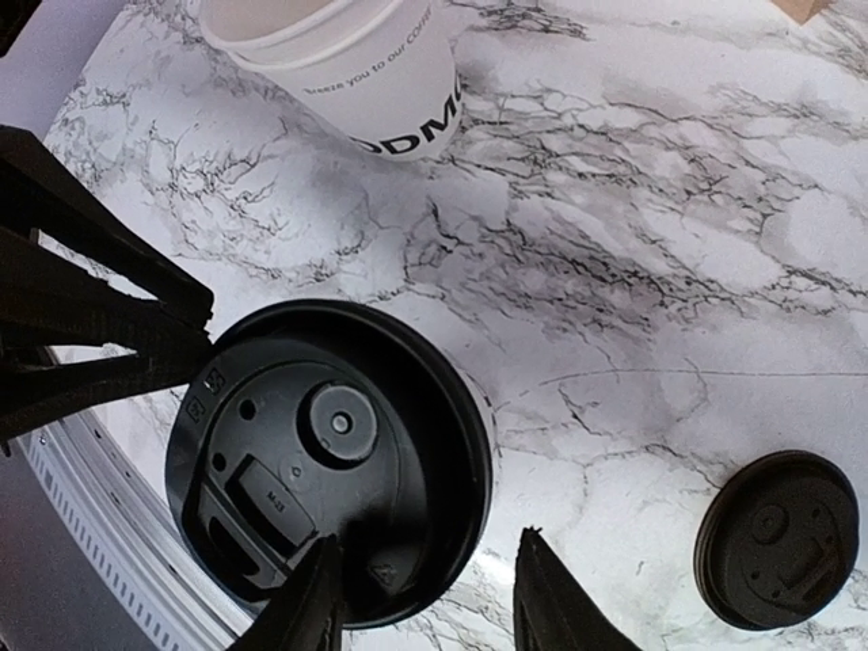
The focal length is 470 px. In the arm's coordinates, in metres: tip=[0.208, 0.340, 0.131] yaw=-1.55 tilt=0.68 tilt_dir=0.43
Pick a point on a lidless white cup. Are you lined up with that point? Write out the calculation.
Lidless white cup: at (369, 64)
Going straight down, the gripper lands at: (427, 558)
Gap right in the picture ~ -0.029 m
Gap up in the picture ~ 0.153 m
Picture right, in the arm's axes = (cos(yaw), sin(yaw)) = (cos(-1.55), sin(-1.55)) = (0.021, -1.000)
Picture up, in the arm's axes = (-sin(yaw), cos(yaw)) = (1.000, 0.021)
Move = gap right * picture right + gap up * picture up = -0.029 * (0.021, -1.000) + 0.153 * (1.000, 0.021) = (0.152, 0.032) m
New position = tip + move = (0.208, 0.340) + (0.152, 0.032) = (0.360, 0.372) m
Length of the move = sqrt(0.152**2 + 0.032**2) = 0.155 m
Lined up (within 0.02 m)? 0.155 >= 0.02, so no
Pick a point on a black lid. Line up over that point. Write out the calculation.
Black lid: at (779, 532)
Going straight down, the gripper lands at: (427, 558)
Gap right in the picture ~ 0.127 m
Gap up in the picture ~ -0.032 m (measured in the arm's xy plane; from this camera angle, the point appears above the landing spot)
Picture right, in the arm's axes = (cos(yaw), sin(yaw)) = (cos(-1.55), sin(-1.55)) = (0.021, -1.000)
Picture up, in the arm's axes = (-sin(yaw), cos(yaw)) = (1.000, 0.021)
Move = gap right * picture right + gap up * picture up = 0.127 * (0.021, -1.000) + (-0.032) * (1.000, 0.021) = (-0.029, -0.128) m
New position = tip + move = (0.208, 0.340) + (-0.029, -0.128) = (0.179, 0.212) m
Length of the move = sqrt((-0.029)**2 + (-0.128)**2) = 0.131 m
Lined up before the move (within 0.02 m)? 0.131 >= 0.02, so no
